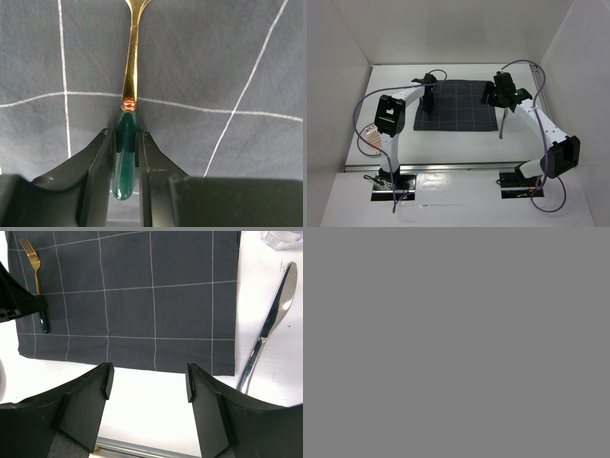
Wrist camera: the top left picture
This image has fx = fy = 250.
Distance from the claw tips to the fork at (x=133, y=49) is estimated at 55 millimetres.
